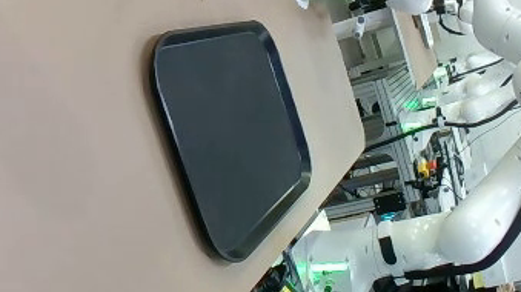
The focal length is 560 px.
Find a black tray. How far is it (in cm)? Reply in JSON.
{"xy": [219, 77], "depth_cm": 67.6}
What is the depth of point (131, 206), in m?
0.482
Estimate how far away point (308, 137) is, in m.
0.916
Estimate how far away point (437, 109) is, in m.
2.666
